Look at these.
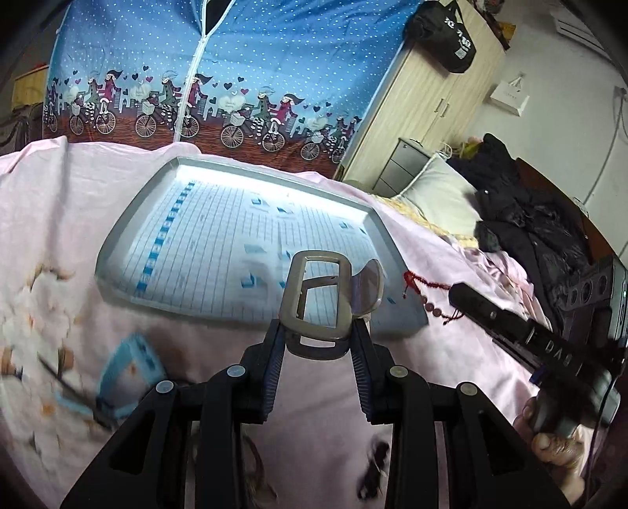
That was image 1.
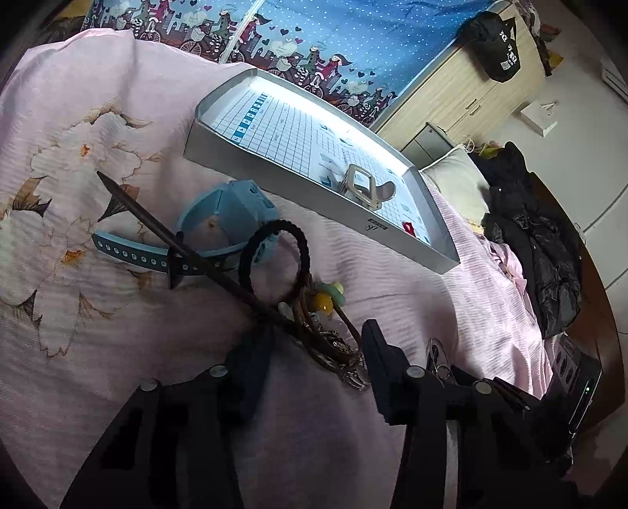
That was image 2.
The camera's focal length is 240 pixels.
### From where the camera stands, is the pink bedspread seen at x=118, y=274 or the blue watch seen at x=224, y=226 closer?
The pink bedspread

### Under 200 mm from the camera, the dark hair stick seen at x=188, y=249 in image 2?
Yes

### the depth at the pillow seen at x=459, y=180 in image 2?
777 mm

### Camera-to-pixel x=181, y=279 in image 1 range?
208 mm

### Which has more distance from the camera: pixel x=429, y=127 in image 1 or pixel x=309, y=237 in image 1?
Pixel x=429, y=127 in image 1

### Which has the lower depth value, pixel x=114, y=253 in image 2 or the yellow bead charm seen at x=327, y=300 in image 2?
Pixel x=114, y=253 in image 2

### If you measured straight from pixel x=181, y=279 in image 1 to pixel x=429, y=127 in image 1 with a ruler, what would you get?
1421 mm

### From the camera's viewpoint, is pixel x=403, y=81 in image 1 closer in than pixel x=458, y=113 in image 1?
Yes

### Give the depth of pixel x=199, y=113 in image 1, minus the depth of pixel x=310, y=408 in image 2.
585 mm

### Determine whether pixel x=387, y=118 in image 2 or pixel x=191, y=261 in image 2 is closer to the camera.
Pixel x=191, y=261 in image 2

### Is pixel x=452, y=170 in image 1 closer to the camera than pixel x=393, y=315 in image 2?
No

